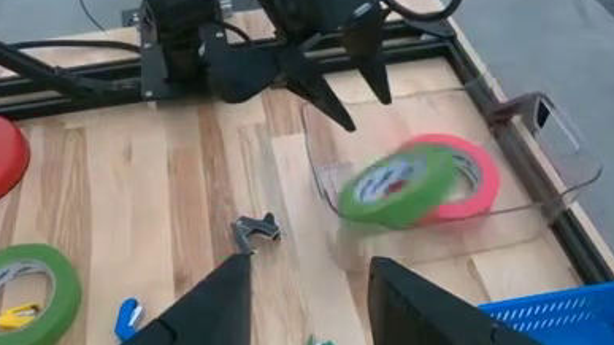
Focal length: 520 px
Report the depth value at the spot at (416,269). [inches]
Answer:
21.1 inches.
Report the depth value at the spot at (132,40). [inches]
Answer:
30.8 inches.
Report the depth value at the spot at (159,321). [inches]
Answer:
2.8 inches.
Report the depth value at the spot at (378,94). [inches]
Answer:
18.3 inches.
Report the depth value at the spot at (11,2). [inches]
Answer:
95.7 inches.
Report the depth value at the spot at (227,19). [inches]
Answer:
32.0 inches.
